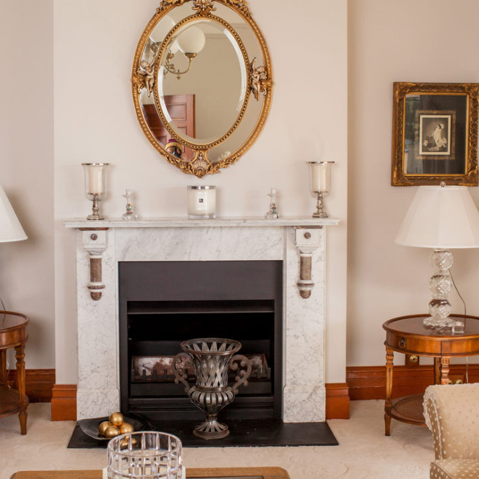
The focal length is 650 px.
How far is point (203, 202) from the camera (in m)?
3.592
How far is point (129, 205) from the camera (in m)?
3.664
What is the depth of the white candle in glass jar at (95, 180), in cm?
354.5
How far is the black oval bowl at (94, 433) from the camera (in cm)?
351.6
